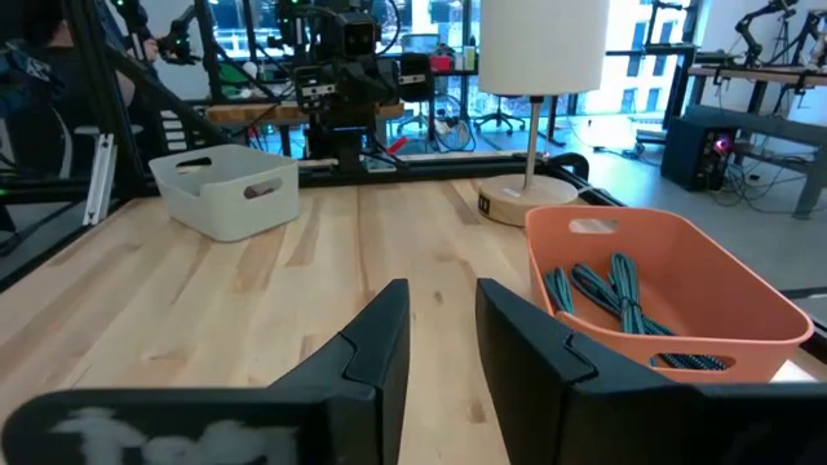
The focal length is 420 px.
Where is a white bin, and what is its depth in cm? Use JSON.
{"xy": [204, 194], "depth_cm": 49.9}
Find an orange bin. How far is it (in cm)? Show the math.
Position in the image: (733, 320)
Edges: (527, 221), (790, 357)
Span in pixels = sqrt((790 - 527)**2 + (357 - 221)**2) = 296 px
True span ~ 21.3 cm
Distance from the camera = focal length * true span / span in pixels = 420 * 21.3 / 296 = 30.2 cm
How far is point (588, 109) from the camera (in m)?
4.617
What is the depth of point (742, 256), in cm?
227.7
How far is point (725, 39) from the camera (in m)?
3.627
